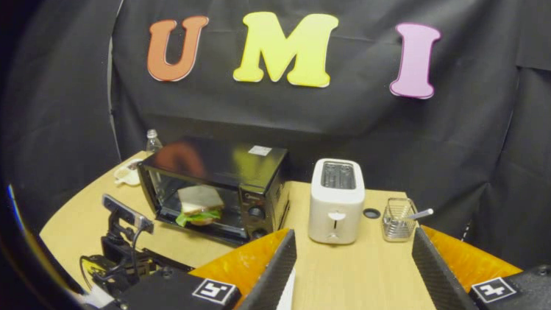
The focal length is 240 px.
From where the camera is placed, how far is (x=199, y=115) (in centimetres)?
89.4

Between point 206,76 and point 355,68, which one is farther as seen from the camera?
point 206,76

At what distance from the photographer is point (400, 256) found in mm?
456

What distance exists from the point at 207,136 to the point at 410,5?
928 millimetres

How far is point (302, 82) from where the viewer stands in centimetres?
76.2

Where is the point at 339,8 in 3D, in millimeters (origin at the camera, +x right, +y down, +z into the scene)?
(178, -562, 632)

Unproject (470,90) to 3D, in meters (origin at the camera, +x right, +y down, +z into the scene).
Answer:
(0.660, -0.257, 0.579)

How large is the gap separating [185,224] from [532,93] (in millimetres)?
1187

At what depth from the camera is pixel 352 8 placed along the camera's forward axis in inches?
24.39

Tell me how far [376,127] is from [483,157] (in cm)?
46.6

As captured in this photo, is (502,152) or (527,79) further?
(502,152)

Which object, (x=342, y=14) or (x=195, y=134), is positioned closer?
(x=342, y=14)

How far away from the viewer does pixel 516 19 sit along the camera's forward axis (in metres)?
0.368

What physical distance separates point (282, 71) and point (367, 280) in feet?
2.432

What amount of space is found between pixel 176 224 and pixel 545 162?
3.652 ft

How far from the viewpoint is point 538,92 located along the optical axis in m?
0.371

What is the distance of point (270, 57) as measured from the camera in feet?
2.500

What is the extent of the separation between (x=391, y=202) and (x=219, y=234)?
457 millimetres

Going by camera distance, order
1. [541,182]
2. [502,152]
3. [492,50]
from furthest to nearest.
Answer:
1. [502,152]
2. [492,50]
3. [541,182]

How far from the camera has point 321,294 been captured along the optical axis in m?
0.385

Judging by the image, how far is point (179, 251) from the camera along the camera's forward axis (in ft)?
1.625

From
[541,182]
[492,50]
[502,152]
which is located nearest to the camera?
[541,182]

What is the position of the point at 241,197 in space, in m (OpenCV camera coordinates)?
(-0.069, 0.092, 0.449)
